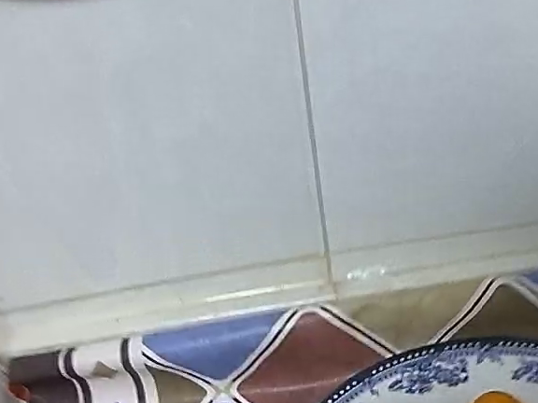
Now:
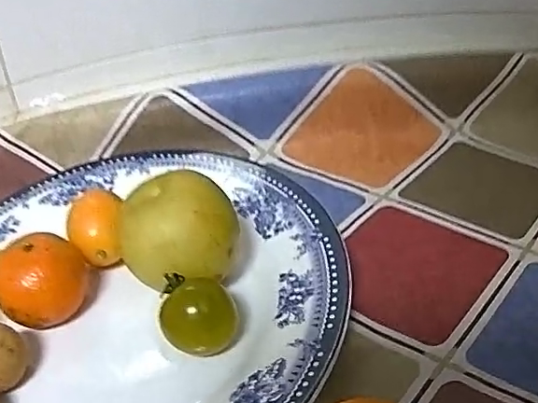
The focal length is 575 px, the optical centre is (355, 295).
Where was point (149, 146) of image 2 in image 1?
[490, 333]
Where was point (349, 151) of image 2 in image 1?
out of view
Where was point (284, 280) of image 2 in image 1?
out of view
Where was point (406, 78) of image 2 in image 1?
out of view
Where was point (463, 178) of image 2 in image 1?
out of view
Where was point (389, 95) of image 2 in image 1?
out of view
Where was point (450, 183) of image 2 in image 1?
out of view
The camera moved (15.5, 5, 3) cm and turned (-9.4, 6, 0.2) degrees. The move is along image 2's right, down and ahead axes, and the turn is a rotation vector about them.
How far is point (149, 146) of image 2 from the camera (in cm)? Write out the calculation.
In image 1: (490, 333)
Lens distortion: too large to triangulate
Estimated depth: about 29.3 cm
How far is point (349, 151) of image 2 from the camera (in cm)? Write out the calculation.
In image 1: out of view, so can't triangulate
Estimated depth: about 30.8 cm
